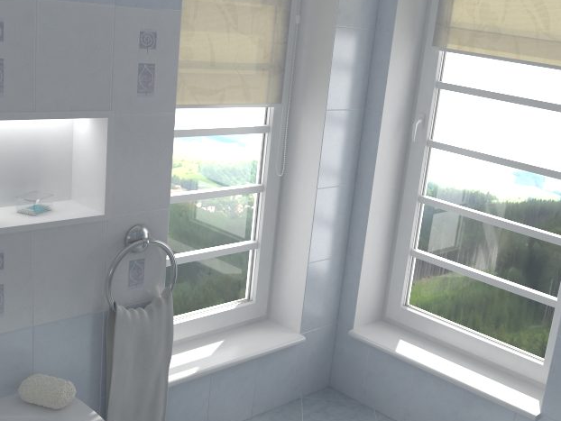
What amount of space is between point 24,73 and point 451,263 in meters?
1.95

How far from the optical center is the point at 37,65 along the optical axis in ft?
7.80

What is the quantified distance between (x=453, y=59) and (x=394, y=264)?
3.18 ft

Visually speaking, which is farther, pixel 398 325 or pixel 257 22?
pixel 398 325

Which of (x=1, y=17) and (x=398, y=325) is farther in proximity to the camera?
(x=398, y=325)

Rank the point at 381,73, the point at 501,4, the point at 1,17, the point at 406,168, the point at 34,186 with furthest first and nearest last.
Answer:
the point at 406,168
the point at 381,73
the point at 501,4
the point at 34,186
the point at 1,17

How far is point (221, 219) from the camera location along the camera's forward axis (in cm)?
332

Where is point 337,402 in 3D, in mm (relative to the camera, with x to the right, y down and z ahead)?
(264, 888, 3654)

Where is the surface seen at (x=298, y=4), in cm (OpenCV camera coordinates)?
(8, -85, 333)

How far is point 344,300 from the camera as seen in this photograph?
3.67 meters

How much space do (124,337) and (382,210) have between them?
1355 mm

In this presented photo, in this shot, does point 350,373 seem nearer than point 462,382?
No

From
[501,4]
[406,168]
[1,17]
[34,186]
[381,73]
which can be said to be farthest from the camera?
[406,168]

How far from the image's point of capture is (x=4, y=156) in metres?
2.59

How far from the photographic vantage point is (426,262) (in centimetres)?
358

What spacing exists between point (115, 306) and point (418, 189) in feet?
4.88

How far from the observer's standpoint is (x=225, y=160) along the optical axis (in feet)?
10.7

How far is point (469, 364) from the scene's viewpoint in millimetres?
3390

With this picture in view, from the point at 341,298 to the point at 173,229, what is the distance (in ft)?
3.08

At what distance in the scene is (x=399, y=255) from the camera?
144 inches

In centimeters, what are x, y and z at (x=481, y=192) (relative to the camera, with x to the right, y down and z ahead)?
(85, -8, 333)

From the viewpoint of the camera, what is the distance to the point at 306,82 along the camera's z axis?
3.35 metres

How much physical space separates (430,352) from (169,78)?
5.47 ft
